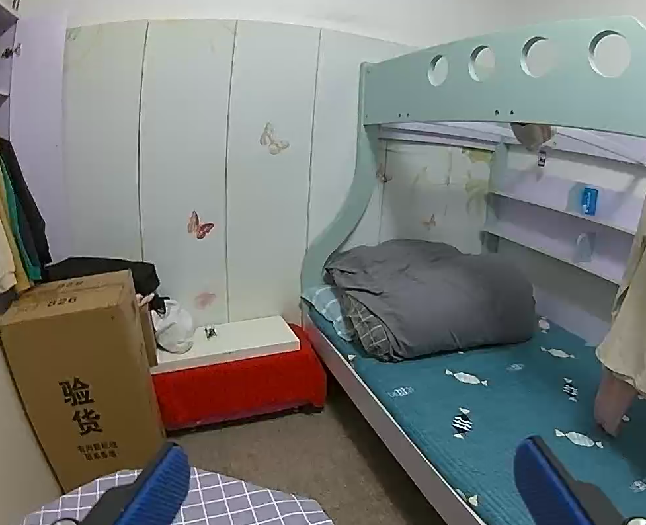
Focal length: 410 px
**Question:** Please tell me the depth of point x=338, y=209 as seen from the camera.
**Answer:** 202 centimetres

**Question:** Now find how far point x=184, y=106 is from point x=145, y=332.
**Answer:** 98 centimetres

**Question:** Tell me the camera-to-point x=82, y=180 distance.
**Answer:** 154 centimetres

